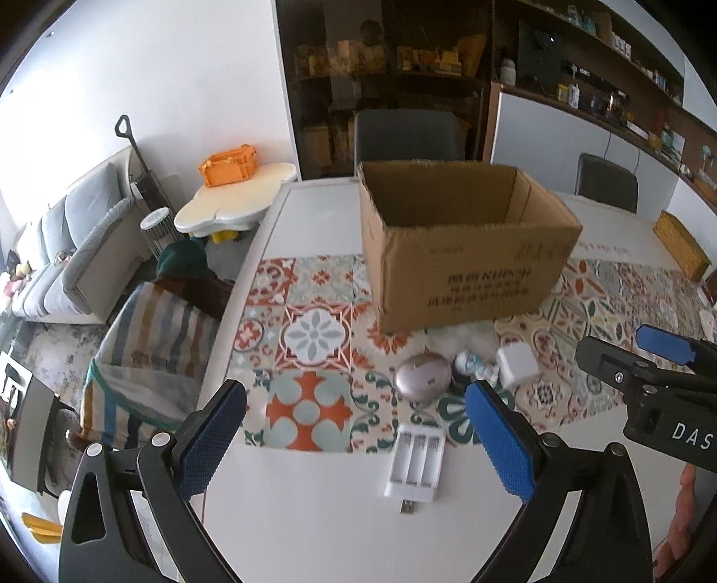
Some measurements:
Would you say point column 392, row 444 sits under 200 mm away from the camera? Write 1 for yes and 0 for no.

0

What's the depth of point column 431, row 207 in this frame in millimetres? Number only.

351

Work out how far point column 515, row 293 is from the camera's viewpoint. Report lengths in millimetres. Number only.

288

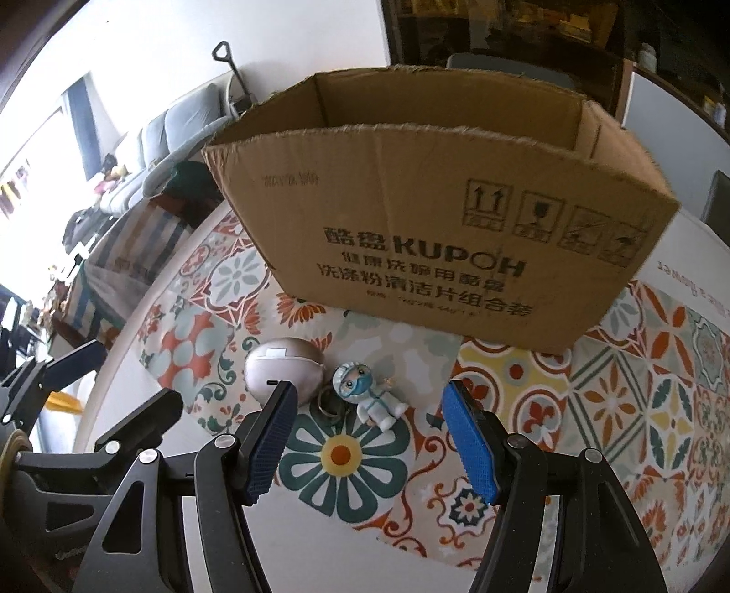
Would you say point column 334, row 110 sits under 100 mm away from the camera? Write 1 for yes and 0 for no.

0

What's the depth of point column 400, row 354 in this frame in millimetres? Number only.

202

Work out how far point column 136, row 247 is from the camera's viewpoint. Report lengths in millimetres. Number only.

323

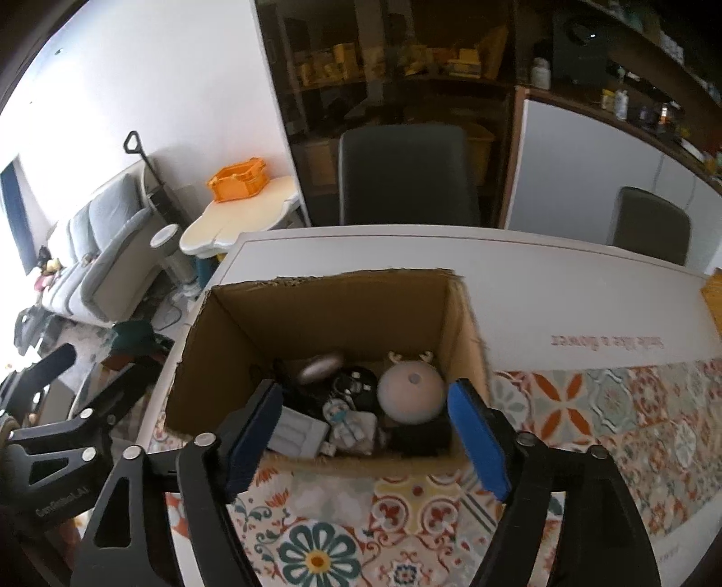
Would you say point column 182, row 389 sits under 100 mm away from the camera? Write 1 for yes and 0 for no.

0

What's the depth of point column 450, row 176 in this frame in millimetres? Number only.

695

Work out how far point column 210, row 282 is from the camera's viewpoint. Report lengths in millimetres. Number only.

491

